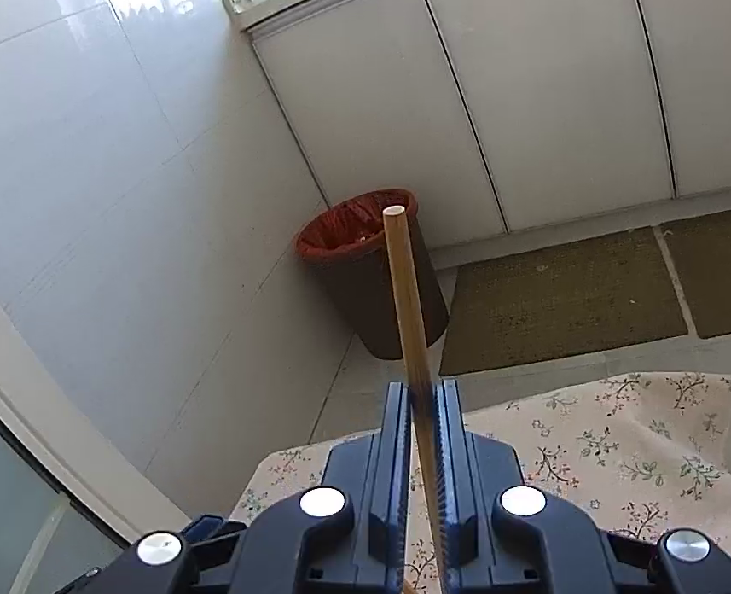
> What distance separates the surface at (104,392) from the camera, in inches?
25
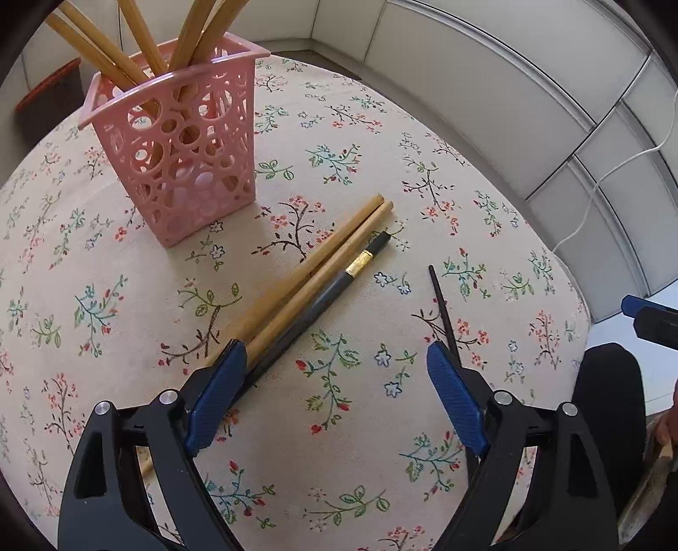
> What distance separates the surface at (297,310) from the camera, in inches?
5
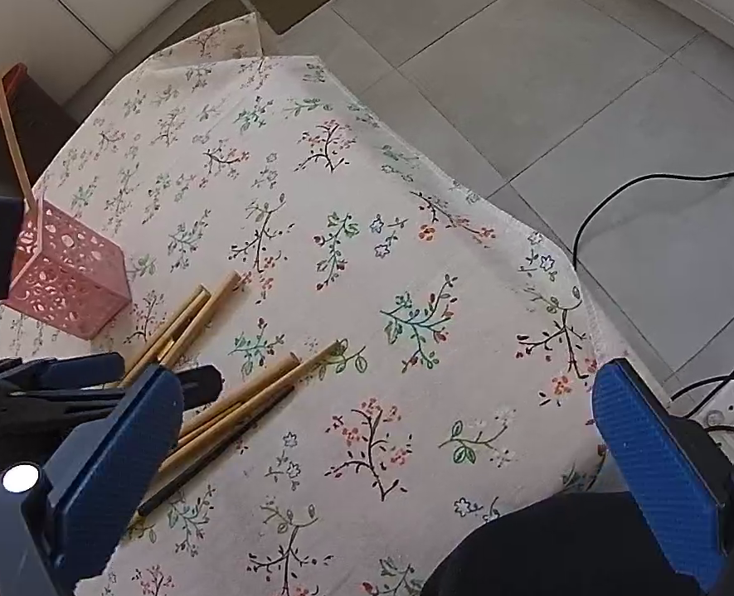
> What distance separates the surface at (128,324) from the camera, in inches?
16
